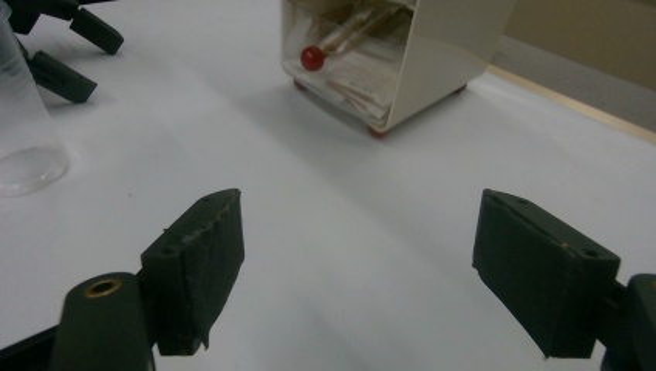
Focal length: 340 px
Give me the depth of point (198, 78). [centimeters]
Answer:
31.4 centimeters.
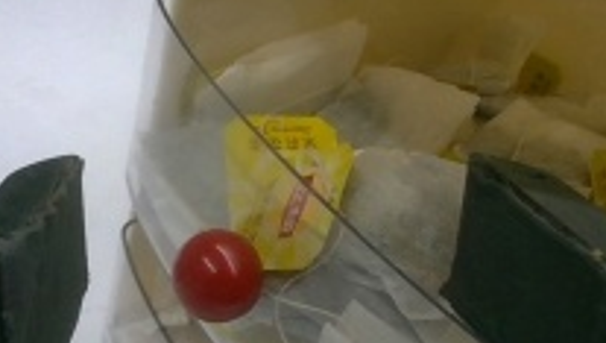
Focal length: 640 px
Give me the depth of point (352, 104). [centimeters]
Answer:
19.0 centimeters.
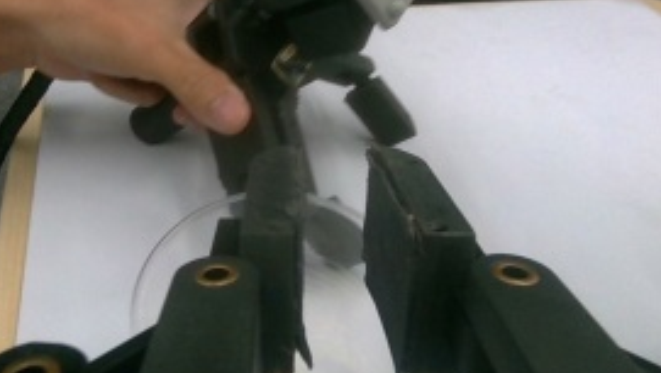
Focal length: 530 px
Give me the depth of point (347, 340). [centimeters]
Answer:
22.5 centimeters.
